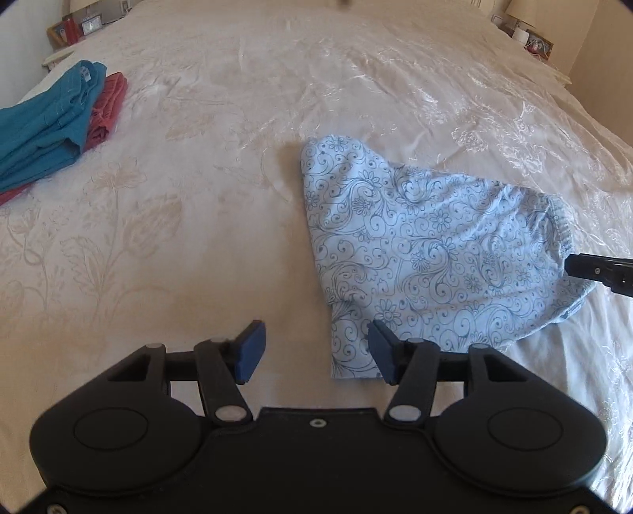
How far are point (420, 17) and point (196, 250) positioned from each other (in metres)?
1.106

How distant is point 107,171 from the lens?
23.8cm

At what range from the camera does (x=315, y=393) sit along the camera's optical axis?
0.544 ft

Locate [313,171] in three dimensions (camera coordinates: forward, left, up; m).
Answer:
(0.246, 0.005, 0.075)

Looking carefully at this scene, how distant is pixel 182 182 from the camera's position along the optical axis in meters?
0.235

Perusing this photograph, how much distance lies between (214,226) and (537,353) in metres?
0.282

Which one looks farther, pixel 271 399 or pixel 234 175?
pixel 234 175

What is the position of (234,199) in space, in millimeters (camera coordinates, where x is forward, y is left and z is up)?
(233, 70, 49)

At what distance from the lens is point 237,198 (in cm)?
23.3

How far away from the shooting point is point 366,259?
0.716 feet

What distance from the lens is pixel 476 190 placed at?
0.250 meters

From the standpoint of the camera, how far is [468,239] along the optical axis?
230mm

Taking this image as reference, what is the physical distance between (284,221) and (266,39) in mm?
459

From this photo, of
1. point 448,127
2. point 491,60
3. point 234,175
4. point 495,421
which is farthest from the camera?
point 491,60

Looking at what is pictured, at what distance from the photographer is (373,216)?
0.236 m

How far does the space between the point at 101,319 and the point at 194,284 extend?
80 millimetres

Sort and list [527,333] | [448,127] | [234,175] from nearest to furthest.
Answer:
[527,333], [234,175], [448,127]

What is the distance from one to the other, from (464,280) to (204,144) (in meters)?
0.267

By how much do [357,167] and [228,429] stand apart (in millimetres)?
234

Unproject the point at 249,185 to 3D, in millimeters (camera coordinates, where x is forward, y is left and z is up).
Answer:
(241, 59, 62)

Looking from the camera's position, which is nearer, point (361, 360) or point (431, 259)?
point (361, 360)

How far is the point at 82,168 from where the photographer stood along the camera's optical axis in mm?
243

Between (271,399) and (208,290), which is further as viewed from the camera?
(208,290)
